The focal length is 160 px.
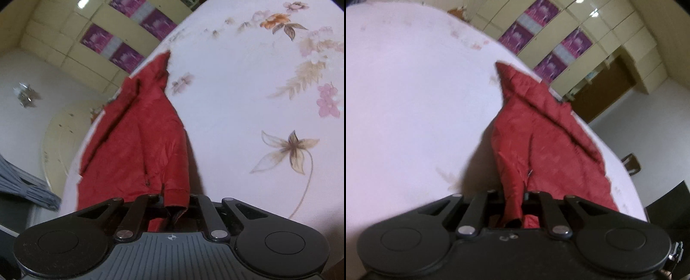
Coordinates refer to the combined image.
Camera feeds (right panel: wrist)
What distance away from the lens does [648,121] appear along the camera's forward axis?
2.18 metres

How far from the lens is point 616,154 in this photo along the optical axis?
254.2cm

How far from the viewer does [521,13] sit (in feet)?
5.73

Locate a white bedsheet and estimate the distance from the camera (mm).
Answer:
(411, 97), 165 mm

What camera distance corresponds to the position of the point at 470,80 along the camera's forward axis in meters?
0.28

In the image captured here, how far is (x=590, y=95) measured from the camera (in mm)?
2997

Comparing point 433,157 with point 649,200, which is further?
point 649,200

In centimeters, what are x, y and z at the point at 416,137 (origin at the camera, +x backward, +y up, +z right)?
(-15.0, 1.1, -10.7)

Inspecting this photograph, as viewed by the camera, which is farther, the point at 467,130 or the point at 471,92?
the point at 471,92

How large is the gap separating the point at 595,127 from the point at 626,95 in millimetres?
1097

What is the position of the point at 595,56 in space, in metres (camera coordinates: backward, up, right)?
(-2.079, 1.496, 1.277)

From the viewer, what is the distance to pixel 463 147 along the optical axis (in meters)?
0.18

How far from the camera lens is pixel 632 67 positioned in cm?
220.6

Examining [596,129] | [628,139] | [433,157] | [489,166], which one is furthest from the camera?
[596,129]

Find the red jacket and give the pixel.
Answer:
(539,138)

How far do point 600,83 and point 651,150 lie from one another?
1685 mm

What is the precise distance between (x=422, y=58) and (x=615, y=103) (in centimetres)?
382.6

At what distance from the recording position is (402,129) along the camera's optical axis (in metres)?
0.14

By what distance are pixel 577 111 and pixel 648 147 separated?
5.666ft
